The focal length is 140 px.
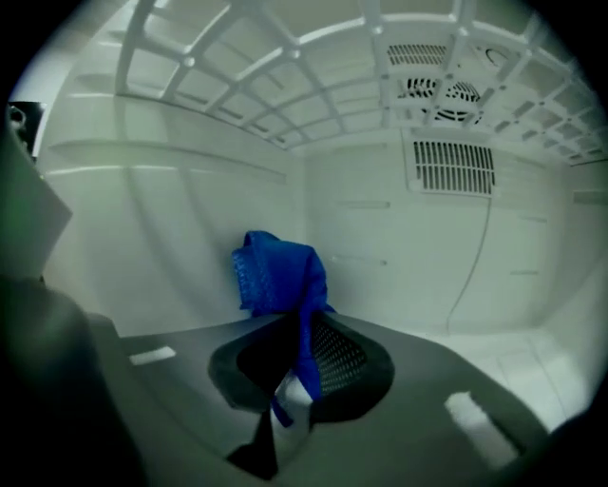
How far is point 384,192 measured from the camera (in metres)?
0.128

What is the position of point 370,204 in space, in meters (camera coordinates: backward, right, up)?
(-0.135, 0.064, 0.036)

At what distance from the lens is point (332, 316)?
0.092 m

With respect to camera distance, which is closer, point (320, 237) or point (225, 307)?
point (225, 307)

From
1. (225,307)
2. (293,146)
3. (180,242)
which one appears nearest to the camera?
(180,242)

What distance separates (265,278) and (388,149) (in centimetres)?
16.0

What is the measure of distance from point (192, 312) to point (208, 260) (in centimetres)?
3.5

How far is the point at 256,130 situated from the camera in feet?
0.338

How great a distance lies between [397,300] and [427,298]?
1.28 inches

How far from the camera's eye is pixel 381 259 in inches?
5.45

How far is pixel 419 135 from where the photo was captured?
9.9cm

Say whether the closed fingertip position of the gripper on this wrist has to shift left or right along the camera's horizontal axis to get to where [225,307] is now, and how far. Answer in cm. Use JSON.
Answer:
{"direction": "left", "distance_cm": 5.2}

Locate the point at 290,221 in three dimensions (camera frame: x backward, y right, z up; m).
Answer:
(-0.156, -0.018, 0.021)

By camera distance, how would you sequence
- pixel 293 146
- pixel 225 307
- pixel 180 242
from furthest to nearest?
pixel 293 146 → pixel 225 307 → pixel 180 242

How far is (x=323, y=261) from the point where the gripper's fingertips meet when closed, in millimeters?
72

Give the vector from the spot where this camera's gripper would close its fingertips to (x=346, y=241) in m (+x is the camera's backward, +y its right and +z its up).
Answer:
(-0.046, 0.050, 0.052)

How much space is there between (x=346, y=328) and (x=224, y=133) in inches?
5.98

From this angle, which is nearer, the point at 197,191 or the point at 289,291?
the point at 197,191

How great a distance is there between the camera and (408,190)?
117 millimetres

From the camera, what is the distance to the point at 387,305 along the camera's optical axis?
5.57 inches

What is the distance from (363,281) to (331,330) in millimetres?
87

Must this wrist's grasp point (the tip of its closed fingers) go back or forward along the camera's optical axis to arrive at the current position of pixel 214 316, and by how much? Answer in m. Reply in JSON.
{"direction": "back", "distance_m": 0.024}

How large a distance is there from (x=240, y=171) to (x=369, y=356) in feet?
0.451

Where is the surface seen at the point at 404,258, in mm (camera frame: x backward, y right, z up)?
(-128, 98, -18)

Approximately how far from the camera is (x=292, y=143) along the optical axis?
0.132 metres

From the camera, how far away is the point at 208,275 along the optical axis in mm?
81
